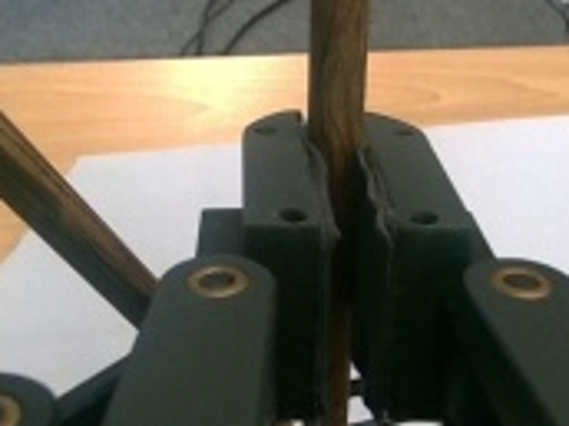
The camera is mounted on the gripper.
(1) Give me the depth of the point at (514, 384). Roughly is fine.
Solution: It's roughly 6 centimeters from the lens.
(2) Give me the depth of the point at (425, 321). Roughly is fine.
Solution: It's roughly 9 centimeters from the lens.
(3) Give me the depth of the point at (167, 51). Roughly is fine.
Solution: It's roughly 134 centimeters from the lens.
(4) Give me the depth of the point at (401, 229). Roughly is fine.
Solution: It's roughly 8 centimeters from the lens.
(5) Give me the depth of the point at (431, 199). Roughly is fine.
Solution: It's roughly 9 centimeters from the lens.
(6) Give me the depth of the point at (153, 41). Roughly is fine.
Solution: It's roughly 135 centimeters from the lens.
